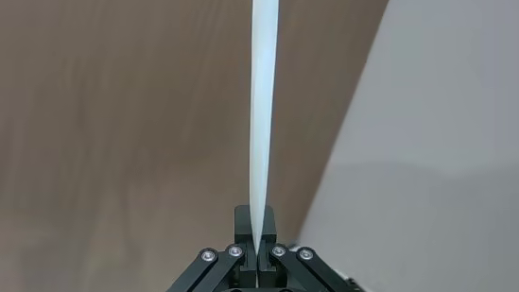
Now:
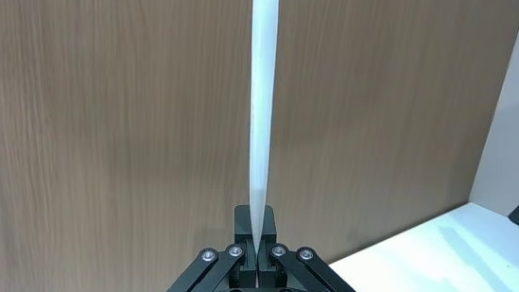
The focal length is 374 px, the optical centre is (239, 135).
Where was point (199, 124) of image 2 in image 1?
[19, 155]
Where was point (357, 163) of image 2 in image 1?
[199, 208]
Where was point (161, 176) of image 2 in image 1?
out of view
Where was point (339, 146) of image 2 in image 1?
[183, 190]
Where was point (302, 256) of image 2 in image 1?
on the gripper
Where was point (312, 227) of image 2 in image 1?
[144, 271]
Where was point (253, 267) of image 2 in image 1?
moved
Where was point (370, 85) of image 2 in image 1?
[220, 133]
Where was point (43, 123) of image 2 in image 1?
out of view
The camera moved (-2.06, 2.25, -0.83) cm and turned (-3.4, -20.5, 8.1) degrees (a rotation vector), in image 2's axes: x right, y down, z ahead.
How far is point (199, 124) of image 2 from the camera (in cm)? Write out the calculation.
Match in image 1: (19, 155)
Lens distortion: small
With the camera's turn undone = (19, 155) rotated by (3.4, 20.5, -8.1) degrees = (176, 150)
Shift in y = 150 - 124 = 26 px
Pixels from centre = 150 - 135 = 15 px
Depth = (focal length * move down - pixels from centre * move ahead) / shift = (374 * 2.25 - 15 * (-0.83)) / 26 = (841.5 - (-12.45)) / 26 = 853.95 / 26 = 32.8 cm
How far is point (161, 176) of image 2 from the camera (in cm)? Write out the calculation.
Match in image 1: out of view, so can't triangulate
Estimated depth ~ 31.9 cm
